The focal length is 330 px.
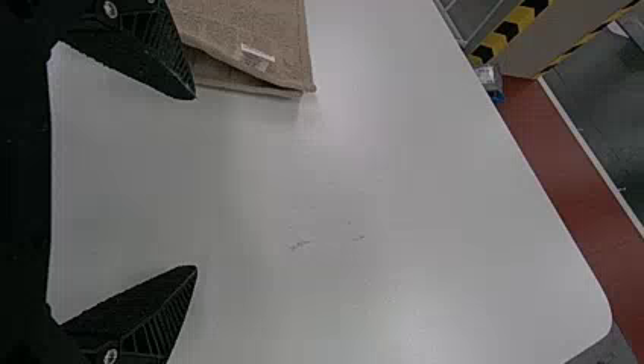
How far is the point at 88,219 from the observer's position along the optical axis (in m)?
0.183

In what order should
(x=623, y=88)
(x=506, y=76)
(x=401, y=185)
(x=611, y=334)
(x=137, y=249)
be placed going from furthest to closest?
(x=623, y=88) > (x=506, y=76) > (x=611, y=334) > (x=401, y=185) > (x=137, y=249)

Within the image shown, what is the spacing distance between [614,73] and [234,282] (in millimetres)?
5015

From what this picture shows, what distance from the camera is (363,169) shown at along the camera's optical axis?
0.942ft

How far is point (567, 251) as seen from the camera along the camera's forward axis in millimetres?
355

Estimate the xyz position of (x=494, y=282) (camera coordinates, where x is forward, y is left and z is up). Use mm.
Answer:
(290, -148, -91)

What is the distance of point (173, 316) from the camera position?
0.495ft

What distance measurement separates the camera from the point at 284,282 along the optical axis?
0.214 m

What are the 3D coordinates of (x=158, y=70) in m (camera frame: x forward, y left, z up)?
(0.168, 0.086, 0.057)

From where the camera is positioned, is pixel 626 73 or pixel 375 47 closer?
pixel 375 47

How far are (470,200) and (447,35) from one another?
276 mm

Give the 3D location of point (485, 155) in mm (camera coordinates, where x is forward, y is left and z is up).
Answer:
(373, -180, 29)

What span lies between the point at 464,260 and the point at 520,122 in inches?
89.39

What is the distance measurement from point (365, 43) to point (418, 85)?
0.079 m

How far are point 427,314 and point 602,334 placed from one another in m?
0.209

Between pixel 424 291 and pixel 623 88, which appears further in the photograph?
pixel 623 88

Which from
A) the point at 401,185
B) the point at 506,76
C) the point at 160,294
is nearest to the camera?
the point at 160,294

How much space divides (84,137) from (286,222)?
0.138 m

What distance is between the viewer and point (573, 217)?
1.883 m

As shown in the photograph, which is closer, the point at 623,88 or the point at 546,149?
the point at 546,149

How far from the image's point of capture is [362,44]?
1.228ft

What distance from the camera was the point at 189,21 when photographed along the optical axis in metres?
0.250

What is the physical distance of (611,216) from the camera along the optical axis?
207.5 centimetres
